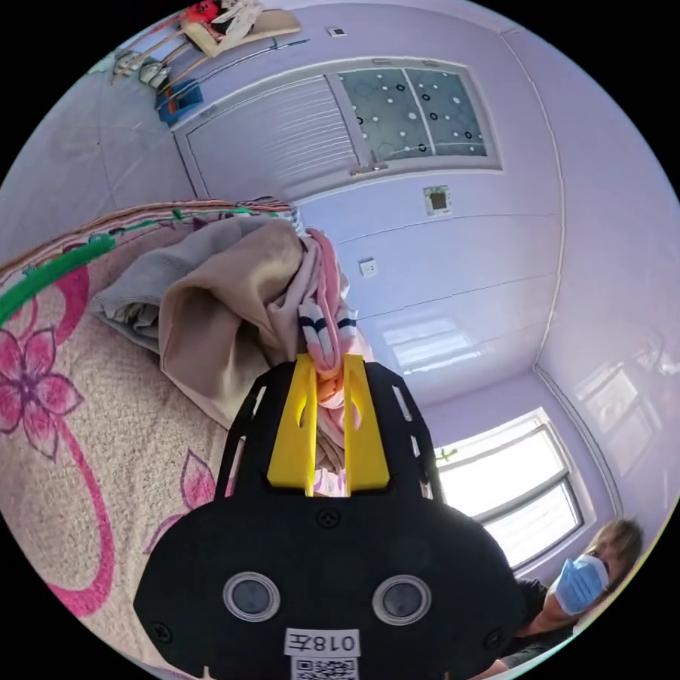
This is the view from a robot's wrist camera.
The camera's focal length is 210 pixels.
Query: Next, the distance between the spot at column 519, row 393 and the spot at column 279, row 194. Give it in metres.
Result: approx 3.21 m
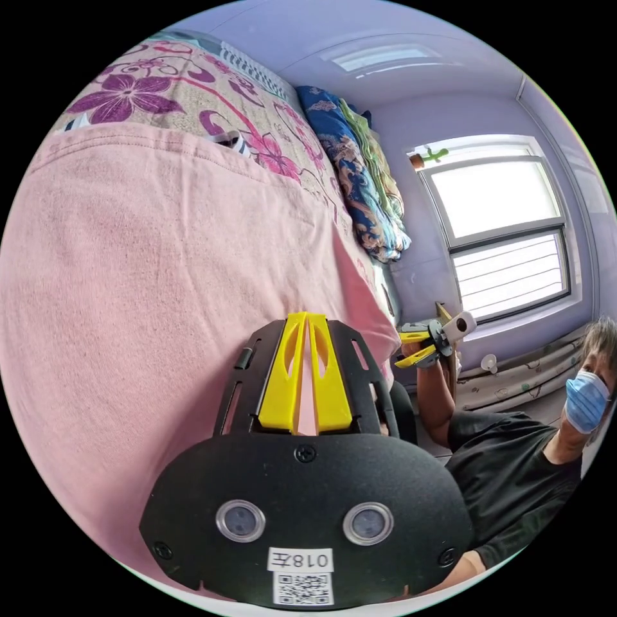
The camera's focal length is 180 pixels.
Query: Next, the distance between the spot at column 383, row 163 and the spot at column 408, row 277. Give it in metres.
Result: approx 0.81 m
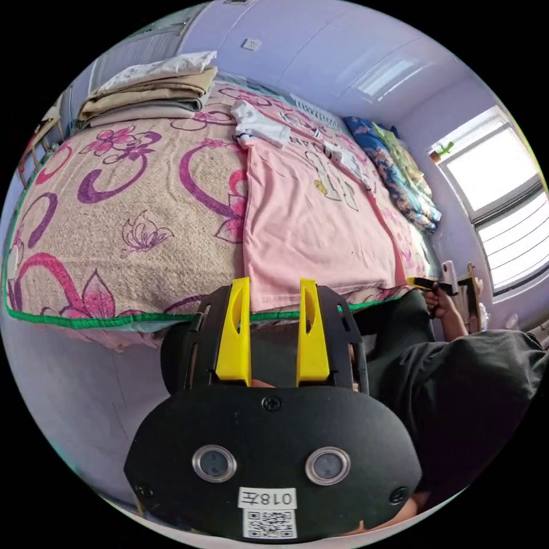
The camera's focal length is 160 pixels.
Query: Next, the distance between the spot at column 366, row 274 and the spot at column 183, row 260. Give it in metres.
Result: approx 0.39 m
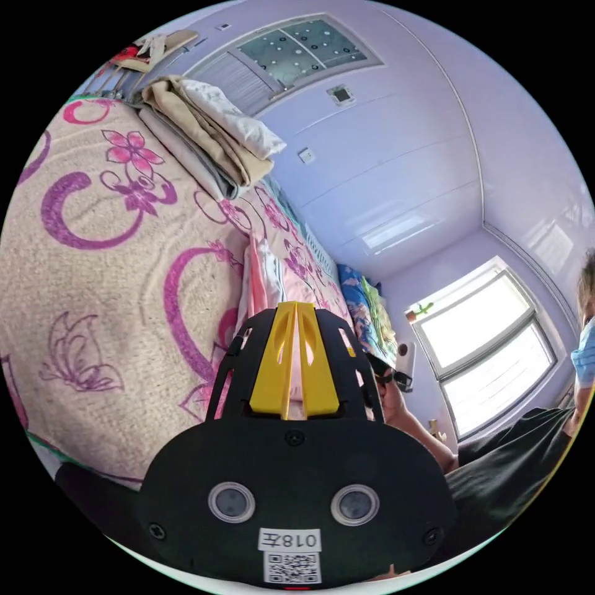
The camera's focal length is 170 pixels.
Query: Next, the distance between the spot at column 157, row 398 and the spot at column 271, row 392. Give it in metres.
Result: approx 0.12 m
